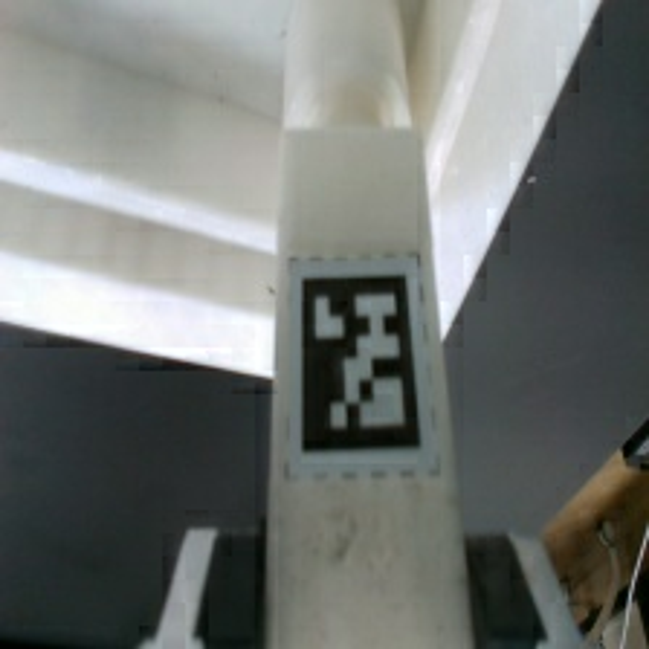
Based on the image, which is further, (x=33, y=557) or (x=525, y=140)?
(x=33, y=557)

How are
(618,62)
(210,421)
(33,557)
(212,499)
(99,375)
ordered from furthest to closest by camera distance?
(33,557) > (212,499) > (210,421) > (99,375) > (618,62)

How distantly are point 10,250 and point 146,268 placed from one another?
0.117ft

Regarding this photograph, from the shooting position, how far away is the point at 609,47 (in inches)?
5.34

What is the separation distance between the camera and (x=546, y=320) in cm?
19.9

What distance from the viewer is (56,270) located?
13.0 centimetres

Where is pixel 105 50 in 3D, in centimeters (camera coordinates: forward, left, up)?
(12.4, 6.0, 4.1)

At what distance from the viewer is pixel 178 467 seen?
25.3 cm

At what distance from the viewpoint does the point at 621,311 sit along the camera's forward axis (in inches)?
7.83

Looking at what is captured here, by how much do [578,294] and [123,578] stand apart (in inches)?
11.95

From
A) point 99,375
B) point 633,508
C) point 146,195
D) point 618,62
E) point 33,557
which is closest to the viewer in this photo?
point 146,195

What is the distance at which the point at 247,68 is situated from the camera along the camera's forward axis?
0.127m

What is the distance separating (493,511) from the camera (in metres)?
0.293

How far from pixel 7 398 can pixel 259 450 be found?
0.120 meters

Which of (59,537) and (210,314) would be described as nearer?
(210,314)

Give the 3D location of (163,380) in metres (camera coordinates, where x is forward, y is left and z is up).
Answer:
(0.213, 0.077, -0.016)

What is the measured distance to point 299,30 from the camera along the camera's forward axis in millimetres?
108

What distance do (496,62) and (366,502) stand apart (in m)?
0.066

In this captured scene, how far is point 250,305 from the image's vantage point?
0.141 metres

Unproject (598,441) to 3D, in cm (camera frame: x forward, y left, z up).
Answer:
(25.4, -14.9, -3.8)

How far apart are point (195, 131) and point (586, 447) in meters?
0.234

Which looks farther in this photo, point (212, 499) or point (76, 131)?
point (212, 499)

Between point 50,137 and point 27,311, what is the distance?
0.141 ft
